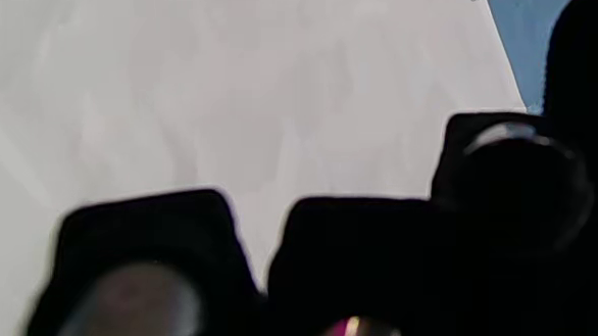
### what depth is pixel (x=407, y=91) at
Approximately 0.727 m.

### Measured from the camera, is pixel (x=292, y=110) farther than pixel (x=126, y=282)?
Yes

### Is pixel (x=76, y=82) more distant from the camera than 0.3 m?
Yes

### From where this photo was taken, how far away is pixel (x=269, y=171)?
The depth is 0.634 m.

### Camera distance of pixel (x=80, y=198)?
Looks like 0.553 m.

